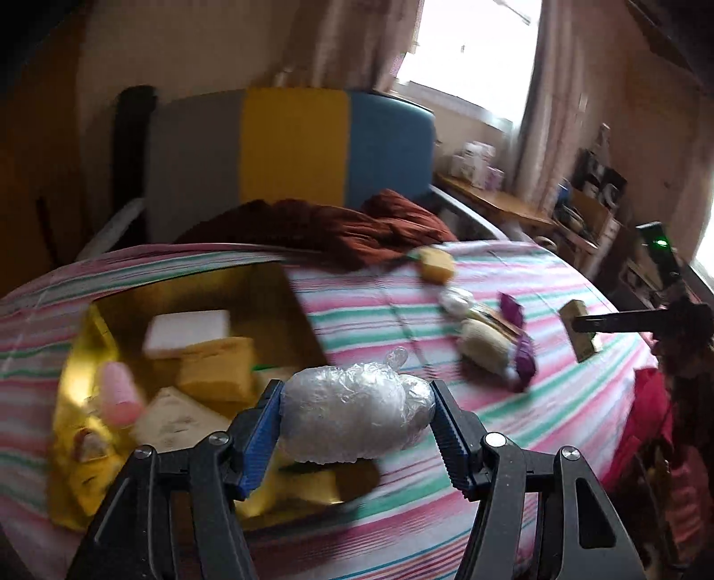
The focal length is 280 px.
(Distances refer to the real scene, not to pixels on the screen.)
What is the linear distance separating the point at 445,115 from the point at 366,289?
4.440 feet

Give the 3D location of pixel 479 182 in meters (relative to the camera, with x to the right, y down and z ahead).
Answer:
(0.636, -0.661, 1.186)

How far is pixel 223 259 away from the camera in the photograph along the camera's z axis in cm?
41.3

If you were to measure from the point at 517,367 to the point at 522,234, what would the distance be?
108.5 centimetres

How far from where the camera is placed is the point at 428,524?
0.17 meters

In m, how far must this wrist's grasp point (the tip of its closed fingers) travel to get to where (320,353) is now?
0.12

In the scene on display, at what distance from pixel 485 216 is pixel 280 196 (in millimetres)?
833

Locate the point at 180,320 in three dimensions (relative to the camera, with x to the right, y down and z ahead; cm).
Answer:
(-20.6, 0.9, 27.5)

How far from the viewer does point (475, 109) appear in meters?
1.16

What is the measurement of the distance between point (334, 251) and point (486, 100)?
1624 millimetres

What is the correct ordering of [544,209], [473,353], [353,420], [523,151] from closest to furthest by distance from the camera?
[353,420], [473,353], [523,151], [544,209]

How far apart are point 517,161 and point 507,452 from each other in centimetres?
187.1

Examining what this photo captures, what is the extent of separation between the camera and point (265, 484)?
0.18 m

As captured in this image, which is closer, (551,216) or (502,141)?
(502,141)

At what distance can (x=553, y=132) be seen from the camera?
3.452 feet

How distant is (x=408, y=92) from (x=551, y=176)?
1.03 meters

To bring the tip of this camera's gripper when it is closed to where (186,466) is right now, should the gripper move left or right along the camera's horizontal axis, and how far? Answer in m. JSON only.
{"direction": "left", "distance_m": 0.052}

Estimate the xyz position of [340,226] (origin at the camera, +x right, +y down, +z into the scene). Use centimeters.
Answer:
(-2.5, -14.0, 43.2)

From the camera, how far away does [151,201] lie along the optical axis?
2.380 ft

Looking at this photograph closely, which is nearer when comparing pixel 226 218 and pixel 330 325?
pixel 330 325

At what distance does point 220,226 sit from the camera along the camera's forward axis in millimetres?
587

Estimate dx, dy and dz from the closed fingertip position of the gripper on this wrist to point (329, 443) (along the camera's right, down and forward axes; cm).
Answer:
(-1.0, 1.5, -3.4)

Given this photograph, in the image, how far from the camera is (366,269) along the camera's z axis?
0.45 meters

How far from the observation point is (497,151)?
1.34m

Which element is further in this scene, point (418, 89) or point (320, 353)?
point (418, 89)

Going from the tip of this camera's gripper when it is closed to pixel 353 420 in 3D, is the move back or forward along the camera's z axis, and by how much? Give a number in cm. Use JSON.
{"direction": "back", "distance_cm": 3.4}

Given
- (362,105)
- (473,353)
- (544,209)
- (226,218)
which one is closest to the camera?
(473,353)
